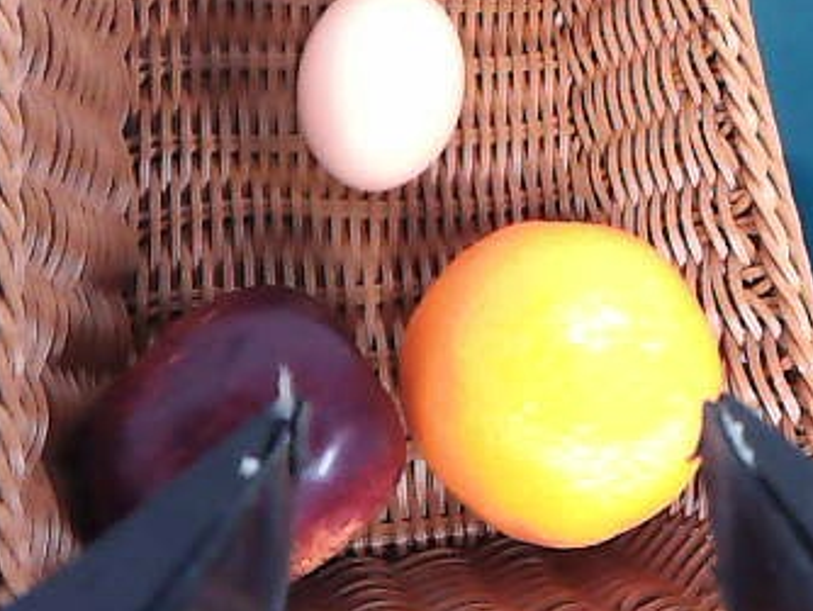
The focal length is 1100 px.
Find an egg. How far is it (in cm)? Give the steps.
Position in the image: (378, 83)
Endpoints: (298, 86), (463, 86)
Size in pixels = 463 - 298 = 165 px
True size ≈ 4.3 cm
Distance = focal length * true size / size in pixels = 1100 * 4.3 / 165 = 28.7 cm
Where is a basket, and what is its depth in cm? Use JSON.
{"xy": [139, 178], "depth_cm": 29.3}
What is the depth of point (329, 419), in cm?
22.9
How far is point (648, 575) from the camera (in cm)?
26.9
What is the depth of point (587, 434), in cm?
24.5
